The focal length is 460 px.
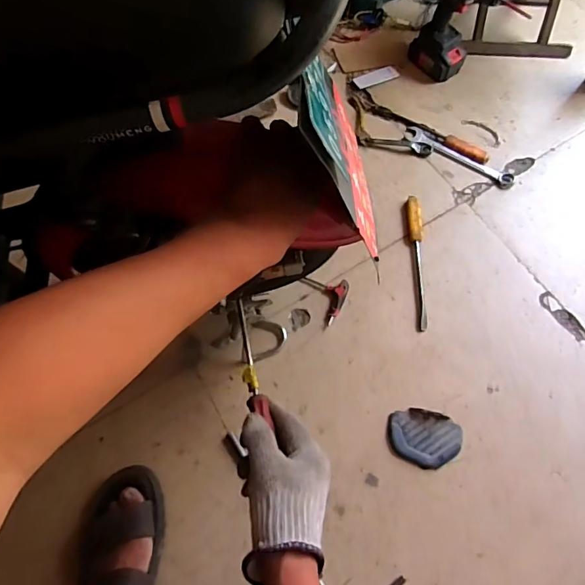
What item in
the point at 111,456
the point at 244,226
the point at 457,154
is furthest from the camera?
the point at 457,154

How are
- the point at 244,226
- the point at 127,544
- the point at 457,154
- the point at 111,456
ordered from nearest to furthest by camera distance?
the point at 244,226 → the point at 127,544 → the point at 111,456 → the point at 457,154

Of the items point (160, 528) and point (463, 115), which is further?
point (463, 115)

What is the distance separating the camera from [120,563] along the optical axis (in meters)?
0.643

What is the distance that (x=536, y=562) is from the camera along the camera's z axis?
0.688 m

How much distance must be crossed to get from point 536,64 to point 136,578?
1.197 metres

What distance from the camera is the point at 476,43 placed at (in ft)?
3.389

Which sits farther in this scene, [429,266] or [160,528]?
[429,266]

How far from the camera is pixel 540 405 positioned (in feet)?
2.472

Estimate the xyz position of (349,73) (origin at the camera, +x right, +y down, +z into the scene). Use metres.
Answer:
(0.132, -0.509, 1.025)

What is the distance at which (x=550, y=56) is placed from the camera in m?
1.022

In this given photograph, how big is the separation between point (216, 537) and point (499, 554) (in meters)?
0.404

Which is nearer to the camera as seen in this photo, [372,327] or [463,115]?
[372,327]

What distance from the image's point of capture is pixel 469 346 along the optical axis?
0.784 m

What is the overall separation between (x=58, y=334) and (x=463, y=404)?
0.656 metres

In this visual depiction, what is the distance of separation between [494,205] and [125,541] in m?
0.825

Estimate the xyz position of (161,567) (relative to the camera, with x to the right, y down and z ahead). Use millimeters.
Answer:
(-184, 383, 699)

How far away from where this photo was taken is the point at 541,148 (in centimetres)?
93.1

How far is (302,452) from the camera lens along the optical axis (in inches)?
18.65

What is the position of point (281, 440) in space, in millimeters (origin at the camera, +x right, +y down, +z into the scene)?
(-11, 151, 500)

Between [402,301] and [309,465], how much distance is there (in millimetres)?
431

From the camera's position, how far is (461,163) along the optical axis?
916 mm

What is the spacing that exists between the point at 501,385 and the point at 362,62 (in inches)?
29.99
